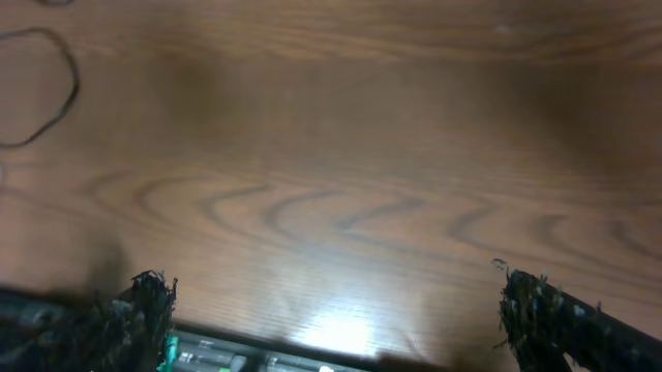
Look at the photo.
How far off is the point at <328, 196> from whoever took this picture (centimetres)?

That's 44 centimetres.

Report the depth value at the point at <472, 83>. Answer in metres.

Roughly 0.42 metres.

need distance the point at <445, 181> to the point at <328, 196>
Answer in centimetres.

Just about 15 centimetres.

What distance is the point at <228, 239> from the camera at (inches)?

18 inches or so.

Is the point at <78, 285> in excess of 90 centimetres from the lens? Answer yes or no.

No.

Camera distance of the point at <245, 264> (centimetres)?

About 45 centimetres.

